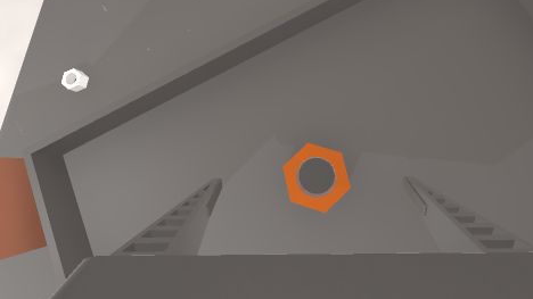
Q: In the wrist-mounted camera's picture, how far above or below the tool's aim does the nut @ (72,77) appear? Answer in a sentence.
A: Aligning the fingers with the nut @ (72,77), as seen in the wrist camera, takes a vertical move of 4.2 cm up.
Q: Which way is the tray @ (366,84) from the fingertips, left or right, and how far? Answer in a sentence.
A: The lateral offset of the tray from the gripper fingertips is 3.5 cm to the right.
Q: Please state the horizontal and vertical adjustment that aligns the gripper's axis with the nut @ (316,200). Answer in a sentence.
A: Before approaching the nut @ (316,200), the arm must first move 0.2 cm to the right and 0.9 cm down.
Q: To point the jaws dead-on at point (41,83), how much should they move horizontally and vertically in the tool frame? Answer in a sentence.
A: For the TCP to aim directly at point (41,83), the required in-plane correction is 19.0 cm to the left and 3.7 cm up.
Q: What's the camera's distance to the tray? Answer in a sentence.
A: From the lens, the tray is about 16.1 cm away.
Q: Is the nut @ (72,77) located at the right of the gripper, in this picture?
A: no
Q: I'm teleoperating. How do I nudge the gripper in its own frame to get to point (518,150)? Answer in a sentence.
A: To bring the fingertips to point (518,150), the gripper must move 11.5 cm to the right, 1.1 cm up and 1.4 cm forward.
